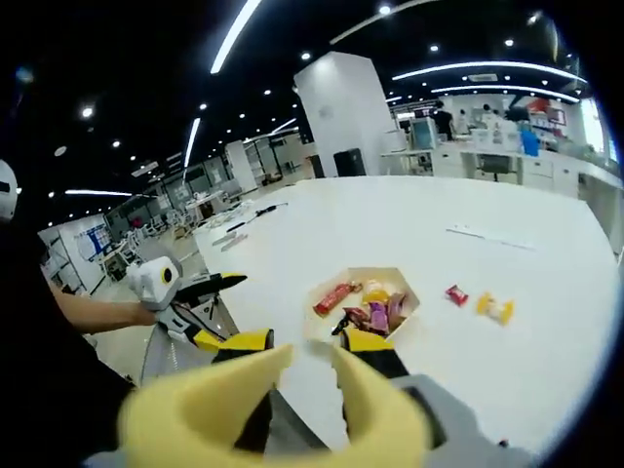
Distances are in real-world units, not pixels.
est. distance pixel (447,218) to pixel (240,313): 654 millimeters.
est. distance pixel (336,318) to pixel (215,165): 6681 millimeters.
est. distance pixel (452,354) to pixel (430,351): 38 millimeters.
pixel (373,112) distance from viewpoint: 2668 millimeters.
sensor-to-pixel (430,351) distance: 227 millimeters.
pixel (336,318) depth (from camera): 350 millimeters.
